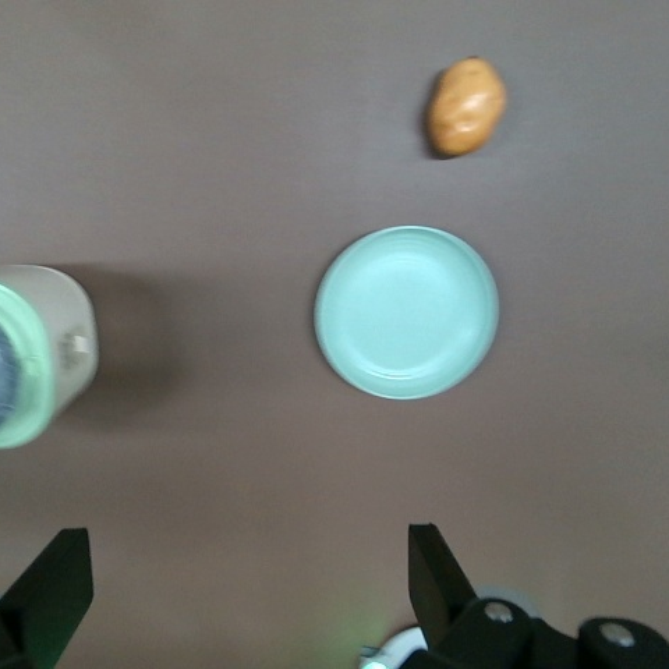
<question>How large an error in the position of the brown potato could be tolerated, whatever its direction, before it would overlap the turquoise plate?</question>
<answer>0.076 m</answer>
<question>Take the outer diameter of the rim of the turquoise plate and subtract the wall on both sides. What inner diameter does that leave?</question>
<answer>0.186 m</answer>
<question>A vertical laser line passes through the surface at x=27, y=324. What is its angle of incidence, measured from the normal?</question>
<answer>60°</answer>
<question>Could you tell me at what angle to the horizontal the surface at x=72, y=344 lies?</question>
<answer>87°</answer>
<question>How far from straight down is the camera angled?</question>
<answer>14°</answer>
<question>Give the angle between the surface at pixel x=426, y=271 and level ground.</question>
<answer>2°</answer>
